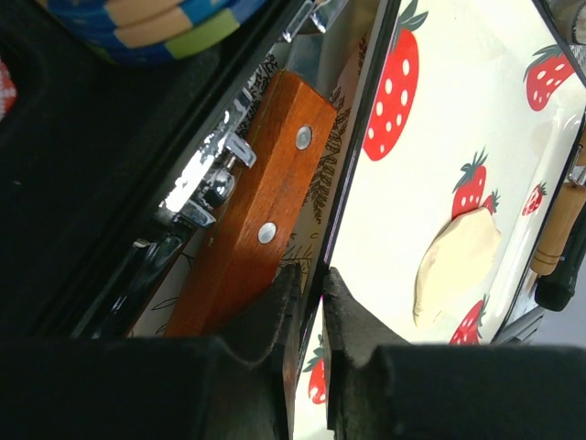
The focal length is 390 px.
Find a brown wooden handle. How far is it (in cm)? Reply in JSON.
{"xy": [573, 192], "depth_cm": 44.8}
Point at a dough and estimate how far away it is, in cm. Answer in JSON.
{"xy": [457, 261], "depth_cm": 27.4}
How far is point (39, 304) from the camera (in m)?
0.052
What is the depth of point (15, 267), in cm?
5.2
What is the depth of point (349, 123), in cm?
13.2
